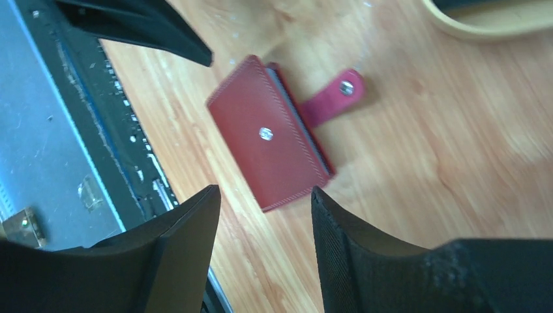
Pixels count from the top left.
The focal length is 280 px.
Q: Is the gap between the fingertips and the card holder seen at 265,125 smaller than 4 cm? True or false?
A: false
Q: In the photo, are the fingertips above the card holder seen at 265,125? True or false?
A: false
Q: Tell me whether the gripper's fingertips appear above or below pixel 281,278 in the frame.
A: above
